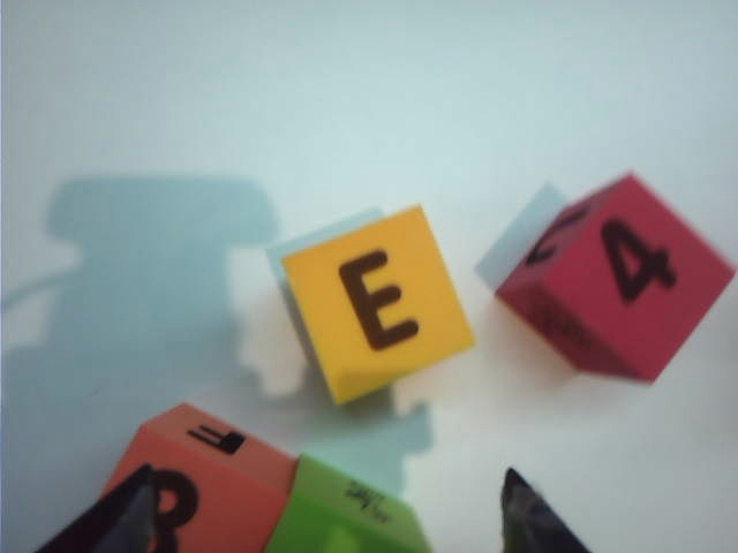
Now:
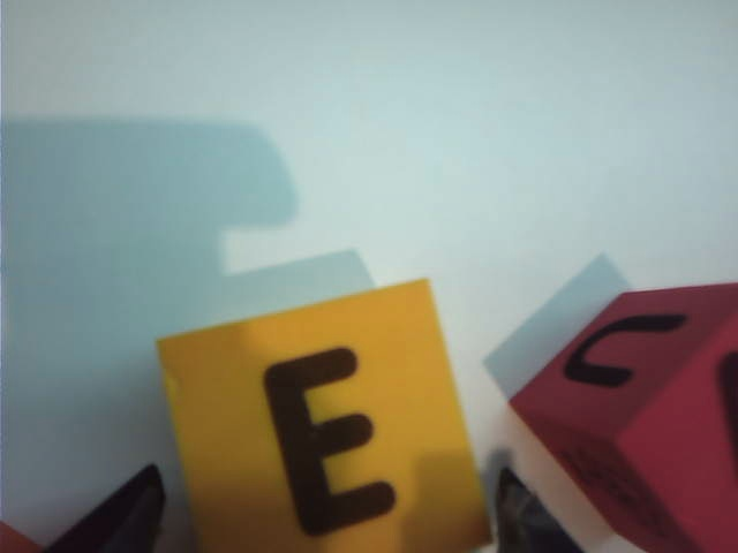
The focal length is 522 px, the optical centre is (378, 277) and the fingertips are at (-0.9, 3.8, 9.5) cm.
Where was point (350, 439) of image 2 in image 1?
[389, 298]
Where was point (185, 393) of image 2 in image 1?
[300, 284]
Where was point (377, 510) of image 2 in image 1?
[409, 334]
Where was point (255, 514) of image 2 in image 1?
[346, 343]
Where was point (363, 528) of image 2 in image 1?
[403, 344]
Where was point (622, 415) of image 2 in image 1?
[547, 268]
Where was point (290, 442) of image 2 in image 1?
[358, 304]
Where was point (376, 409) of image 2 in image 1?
[402, 282]
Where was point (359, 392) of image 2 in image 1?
[391, 273]
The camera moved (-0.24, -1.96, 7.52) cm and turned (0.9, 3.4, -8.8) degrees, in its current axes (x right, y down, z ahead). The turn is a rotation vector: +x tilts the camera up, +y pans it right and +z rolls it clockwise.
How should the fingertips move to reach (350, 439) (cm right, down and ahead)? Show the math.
Same point in image 1: (389, 298)
Lens distortion: small
With the camera's turn undone = (389, 298) rotated by (-0.9, -3.4, 8.8) degrees = (354, 305)
Disparity in y = 305 - 439 = -134 px
Pixels from centre = 305 - 277 = 28 px
Depth = (focal length × move down - pixels from centre × move ahead) / disparity = (522 × (-1.96) - 28 × 7.52) / (-134) = (-1023.12 - 210.56) / (-134) = -1233.68 / (-134) = 9.2 cm
Right of the camera = (x - centre x) × depth / focal length = (350 - 378) × 9.2 / 522 = -0.5 cm
Down from the camera = (y - centre y) × depth / focal length = (439 - 277) × 9.2 / 522 = 2.9 cm
Offset = (right, down, depth) - fingertips = (-0.5, 2.9, 9.2) - (-0.9, 3.8, 9.5) = (0.4, -0.9, -0.3) cm
If I closed now, would that point be between the fingertips? yes
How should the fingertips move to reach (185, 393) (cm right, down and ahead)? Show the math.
Same point in image 1: (300, 284)
Lens distortion: small
With the camera's turn undone = (300, 284) rotated by (-0.9, -3.4, 8.8) degrees = (267, 278)
Disparity in y = 278 - 393 = -115 px
Pixels from centre = 278 - 277 = 1 px
Depth = (focal length × move down - pixels from centre × move ahead) / disparity = (522 × (-1.96) - 1 × 7.52) / (-115) = (-1023.12 - 7.52) / (-115) = -1030.64 / (-115) = 9.0 cm
Right of the camera = (x - centre x) × depth / focal length = (185 - 378) × 9.0 / 522 = -3.3 cm
Down from the camera = (y - centre y) × depth / focal length = (393 - 277) × 9.0 / 522 = 2.0 cm
Offset = (right, down, depth) - fingertips = (-3.3, 2.0, 9.0) - (-0.9, 3.8, 9.5) = (-2.4, -1.8, -0.5) cm
If I closed now, would that point be between the fingertips? maybe
